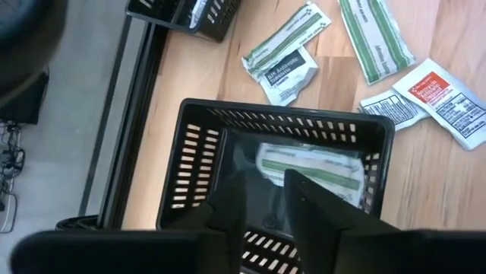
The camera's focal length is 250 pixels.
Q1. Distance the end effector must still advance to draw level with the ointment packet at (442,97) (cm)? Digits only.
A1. 7.1

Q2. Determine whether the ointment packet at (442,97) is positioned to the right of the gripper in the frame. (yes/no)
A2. yes

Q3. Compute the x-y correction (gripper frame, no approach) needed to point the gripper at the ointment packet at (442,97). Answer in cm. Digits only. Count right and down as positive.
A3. (12.5, -2.6)

